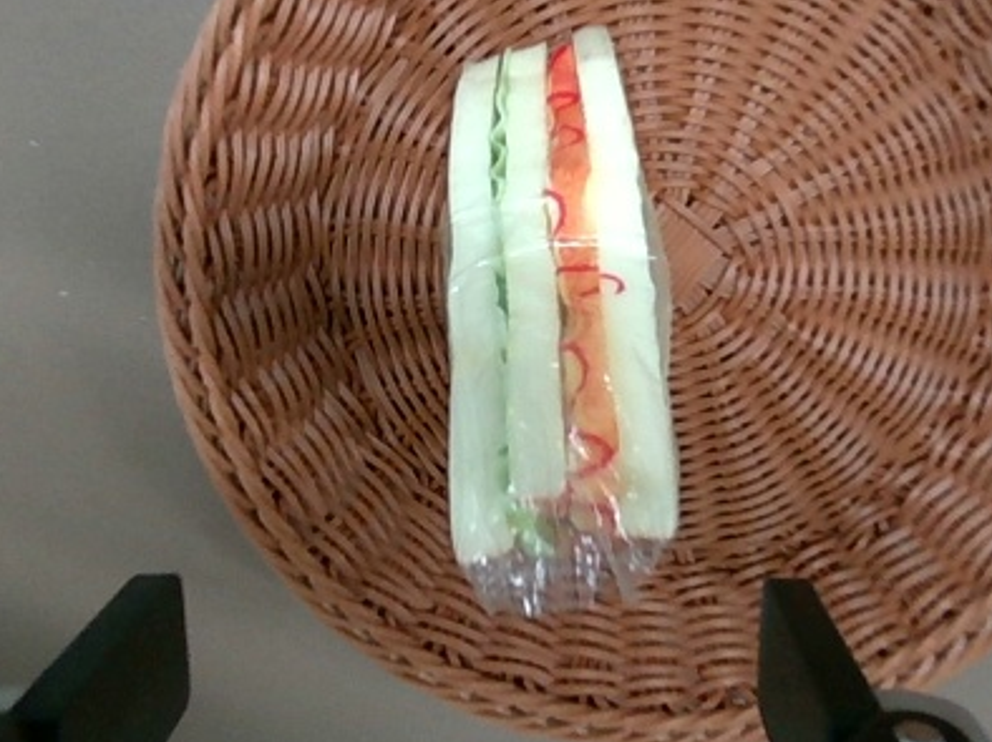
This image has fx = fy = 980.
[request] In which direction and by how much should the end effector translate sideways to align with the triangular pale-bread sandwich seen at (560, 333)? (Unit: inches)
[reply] 0.6 right
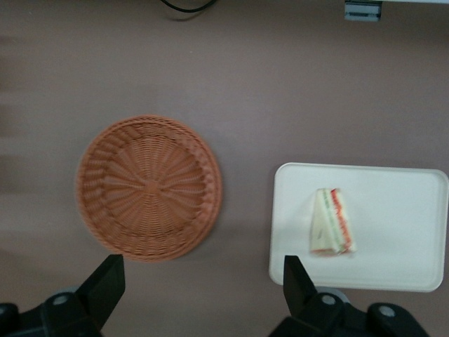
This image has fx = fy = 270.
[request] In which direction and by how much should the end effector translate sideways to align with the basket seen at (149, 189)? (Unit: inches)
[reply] 5.9 left
